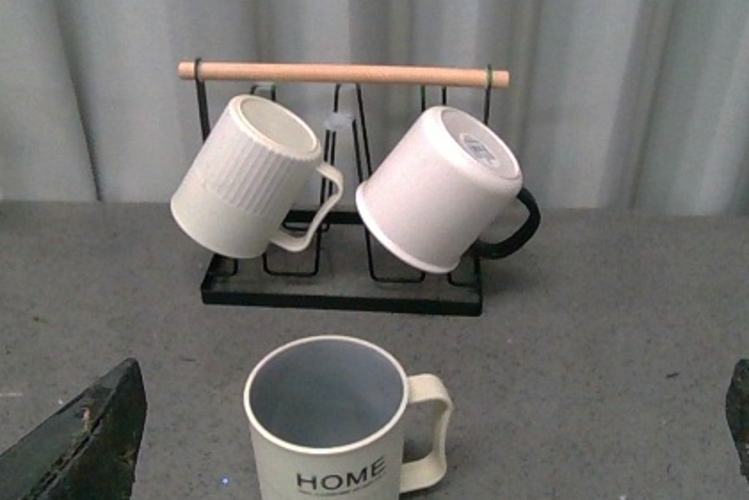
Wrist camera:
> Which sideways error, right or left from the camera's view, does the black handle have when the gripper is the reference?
right
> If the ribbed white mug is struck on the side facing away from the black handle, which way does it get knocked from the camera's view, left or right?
right
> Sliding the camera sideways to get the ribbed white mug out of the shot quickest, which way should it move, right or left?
right
